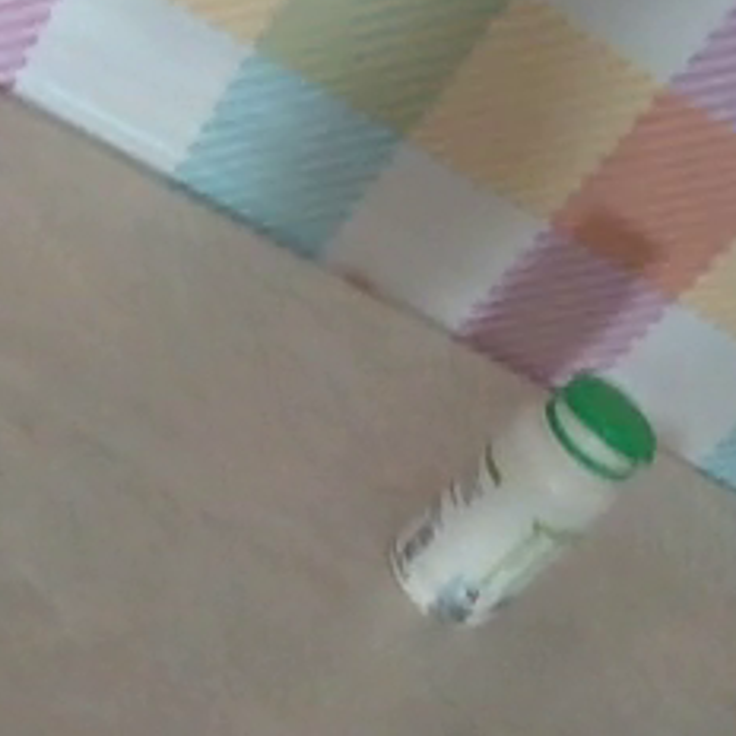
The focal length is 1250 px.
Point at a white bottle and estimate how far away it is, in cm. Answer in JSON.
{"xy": [550, 471], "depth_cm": 44.4}
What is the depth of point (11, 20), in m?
0.573
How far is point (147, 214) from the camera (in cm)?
58.5
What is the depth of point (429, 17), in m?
0.568
